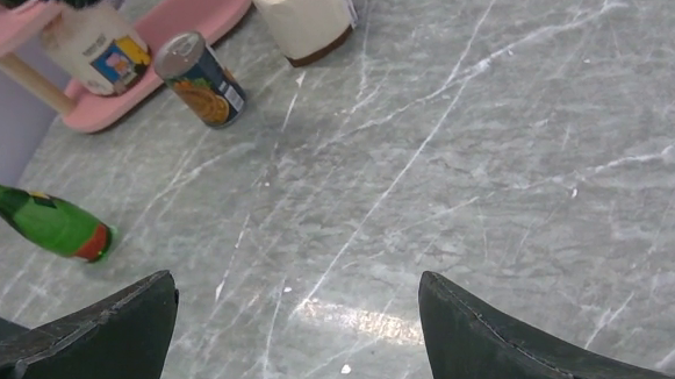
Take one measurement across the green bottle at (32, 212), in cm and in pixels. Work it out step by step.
Physical size ≈ 5.4 cm
Edge pixels: (22, 234), (42, 194)
Size in pixels = √((42 − 22)² + (234 − 194)²) = 45 px
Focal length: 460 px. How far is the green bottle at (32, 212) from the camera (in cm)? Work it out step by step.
Depth = focal length × physical size / size in pixels = 460 × 5.4 / 45 = 55.2 cm
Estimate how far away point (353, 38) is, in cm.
61.1
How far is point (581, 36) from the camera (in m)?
0.48
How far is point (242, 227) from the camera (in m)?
0.55
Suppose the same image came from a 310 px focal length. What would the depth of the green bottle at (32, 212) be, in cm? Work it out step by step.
Depth = focal length × physical size / size in pixels = 310 × 5.4 / 45 = 37.2 cm
